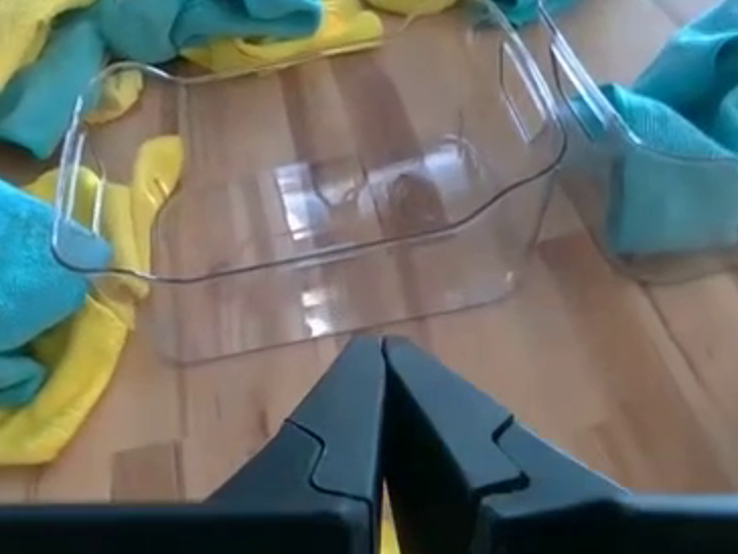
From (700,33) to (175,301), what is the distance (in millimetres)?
355

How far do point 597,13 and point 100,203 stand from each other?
41.7 cm

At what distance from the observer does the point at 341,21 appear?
1.800 feet

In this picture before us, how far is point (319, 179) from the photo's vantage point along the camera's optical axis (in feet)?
1.513

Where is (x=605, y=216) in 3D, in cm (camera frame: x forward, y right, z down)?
(40.4, 14.1, -3.7)

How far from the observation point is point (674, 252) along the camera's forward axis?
15.52 inches

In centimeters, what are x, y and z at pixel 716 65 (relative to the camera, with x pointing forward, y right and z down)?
(37.2, 19.2, -11.7)

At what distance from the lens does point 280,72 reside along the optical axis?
1.772 feet

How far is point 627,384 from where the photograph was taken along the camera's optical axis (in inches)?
13.76

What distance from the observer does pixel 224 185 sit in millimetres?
468

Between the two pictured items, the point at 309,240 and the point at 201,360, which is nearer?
the point at 201,360

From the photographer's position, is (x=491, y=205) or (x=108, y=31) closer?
(x=491, y=205)

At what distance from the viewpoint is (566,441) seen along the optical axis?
0.334 meters

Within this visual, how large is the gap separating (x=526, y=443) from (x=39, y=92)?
0.529m

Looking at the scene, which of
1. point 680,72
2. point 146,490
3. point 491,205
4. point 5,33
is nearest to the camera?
point 146,490

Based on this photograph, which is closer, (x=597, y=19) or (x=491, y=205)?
(x=491, y=205)

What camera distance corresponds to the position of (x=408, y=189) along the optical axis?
0.447 meters

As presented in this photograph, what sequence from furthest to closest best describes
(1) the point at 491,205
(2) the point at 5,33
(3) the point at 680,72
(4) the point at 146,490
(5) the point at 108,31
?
(5) the point at 108,31 > (2) the point at 5,33 > (1) the point at 491,205 > (3) the point at 680,72 > (4) the point at 146,490

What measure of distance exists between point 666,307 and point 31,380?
358mm

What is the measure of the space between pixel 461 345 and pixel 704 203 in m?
0.149

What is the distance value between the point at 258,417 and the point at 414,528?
0.939 ft

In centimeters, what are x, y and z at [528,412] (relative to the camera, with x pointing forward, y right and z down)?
(34.6, 8.1, 6.9)

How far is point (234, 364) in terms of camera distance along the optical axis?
380 millimetres
